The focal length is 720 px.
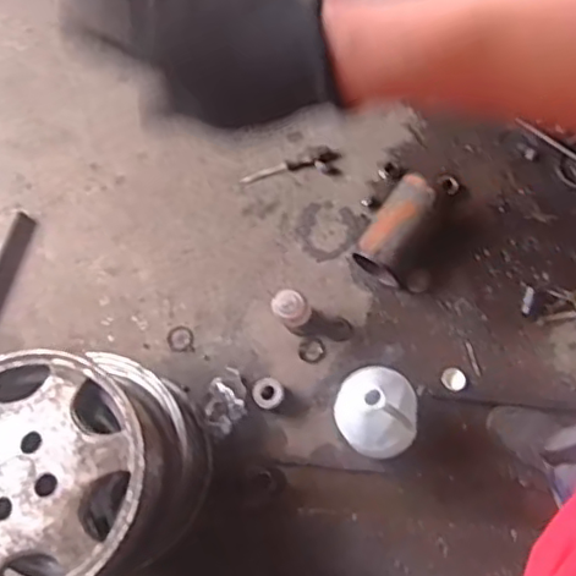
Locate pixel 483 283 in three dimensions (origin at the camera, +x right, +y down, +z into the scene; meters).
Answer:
(0.403, -0.009, 1.434)

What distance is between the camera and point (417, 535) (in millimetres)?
1342

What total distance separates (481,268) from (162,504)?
750 mm

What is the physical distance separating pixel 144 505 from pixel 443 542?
54.5cm

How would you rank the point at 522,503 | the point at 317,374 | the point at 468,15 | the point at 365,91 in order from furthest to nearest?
the point at 317,374
the point at 522,503
the point at 365,91
the point at 468,15

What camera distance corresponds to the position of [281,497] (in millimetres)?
1388

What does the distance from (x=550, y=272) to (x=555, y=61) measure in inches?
46.40

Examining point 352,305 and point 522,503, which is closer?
point 522,503

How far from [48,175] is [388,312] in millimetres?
840

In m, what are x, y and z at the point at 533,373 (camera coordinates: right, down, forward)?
(0.478, 0.167, 1.352)

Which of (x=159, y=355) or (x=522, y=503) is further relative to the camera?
(x=159, y=355)

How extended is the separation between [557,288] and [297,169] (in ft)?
2.00

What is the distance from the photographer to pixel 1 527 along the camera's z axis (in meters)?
1.14

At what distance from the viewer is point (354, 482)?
54.71 inches

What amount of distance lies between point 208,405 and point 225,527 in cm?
23.5

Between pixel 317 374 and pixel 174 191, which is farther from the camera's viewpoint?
pixel 174 191

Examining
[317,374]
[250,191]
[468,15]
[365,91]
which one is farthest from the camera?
[250,191]

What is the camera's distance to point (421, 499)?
1.36m

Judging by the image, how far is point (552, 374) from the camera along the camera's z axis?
4.408 feet

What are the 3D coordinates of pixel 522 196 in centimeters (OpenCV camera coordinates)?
(50.1, -19.5, 147.0)

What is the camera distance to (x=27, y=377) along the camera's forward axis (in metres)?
1.24

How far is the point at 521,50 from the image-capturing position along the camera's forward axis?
0.31 metres

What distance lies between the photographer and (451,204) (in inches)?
58.66
